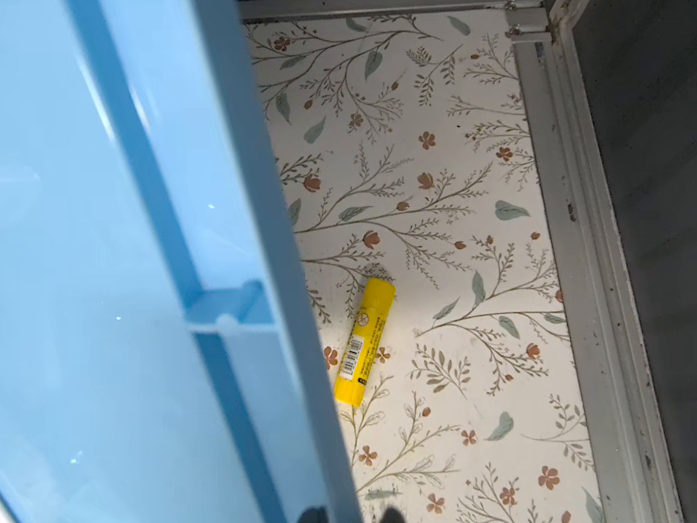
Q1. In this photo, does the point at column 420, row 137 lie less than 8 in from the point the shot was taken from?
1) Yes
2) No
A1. 2

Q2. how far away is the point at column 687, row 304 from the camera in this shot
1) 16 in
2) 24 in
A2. 1

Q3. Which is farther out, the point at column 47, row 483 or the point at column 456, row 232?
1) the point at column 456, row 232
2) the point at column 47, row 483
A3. 1

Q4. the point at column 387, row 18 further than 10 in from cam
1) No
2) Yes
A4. 2

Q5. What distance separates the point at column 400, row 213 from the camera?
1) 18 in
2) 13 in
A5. 1

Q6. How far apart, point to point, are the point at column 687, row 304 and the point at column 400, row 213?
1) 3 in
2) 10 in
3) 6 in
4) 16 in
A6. 2

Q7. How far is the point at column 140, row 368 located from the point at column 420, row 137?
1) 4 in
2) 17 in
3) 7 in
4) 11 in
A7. 2

